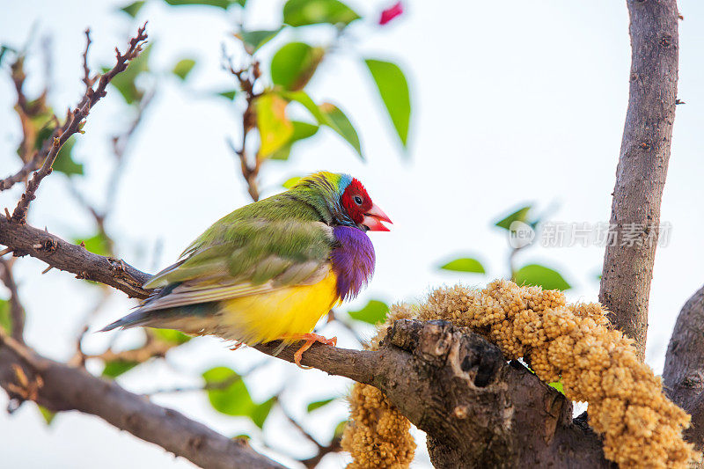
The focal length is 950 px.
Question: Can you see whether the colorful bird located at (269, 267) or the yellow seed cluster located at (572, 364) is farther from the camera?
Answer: The colorful bird is more distant.

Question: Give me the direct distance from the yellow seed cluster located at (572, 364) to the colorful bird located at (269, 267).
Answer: It comes to 13.3 cm.

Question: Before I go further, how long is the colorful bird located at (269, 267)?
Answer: close to 12.8 cm

